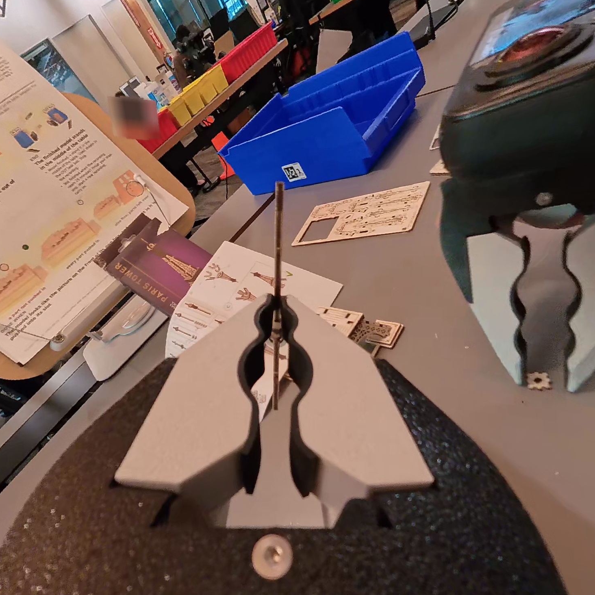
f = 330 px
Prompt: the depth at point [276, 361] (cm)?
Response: 16.9 centimeters

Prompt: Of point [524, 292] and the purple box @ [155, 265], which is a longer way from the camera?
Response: the purple box @ [155, 265]

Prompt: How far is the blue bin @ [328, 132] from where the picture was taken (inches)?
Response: 19.2 inches

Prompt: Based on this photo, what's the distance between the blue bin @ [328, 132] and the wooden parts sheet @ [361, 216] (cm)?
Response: 13.7 centimeters

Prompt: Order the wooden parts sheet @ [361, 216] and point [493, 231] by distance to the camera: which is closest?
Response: point [493, 231]

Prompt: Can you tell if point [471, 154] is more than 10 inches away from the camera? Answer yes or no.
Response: no

